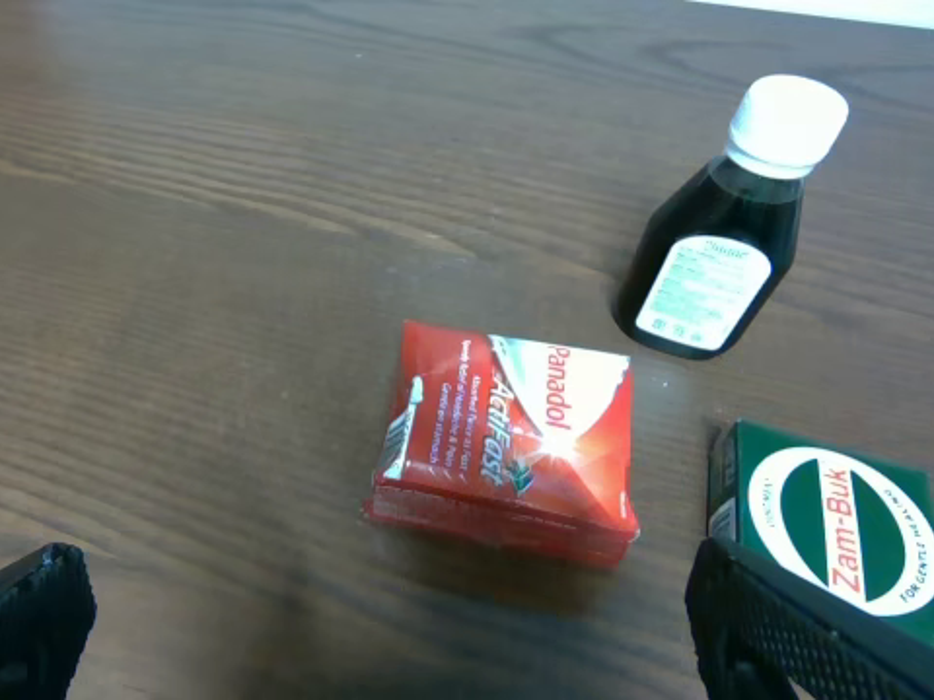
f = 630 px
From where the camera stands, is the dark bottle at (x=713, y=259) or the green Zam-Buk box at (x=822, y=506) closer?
The green Zam-Buk box

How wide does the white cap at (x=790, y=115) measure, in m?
0.031 m

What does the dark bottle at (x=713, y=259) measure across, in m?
0.045 m

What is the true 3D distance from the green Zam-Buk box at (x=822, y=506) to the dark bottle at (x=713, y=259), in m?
0.091 m

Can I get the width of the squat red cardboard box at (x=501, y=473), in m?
0.079 m

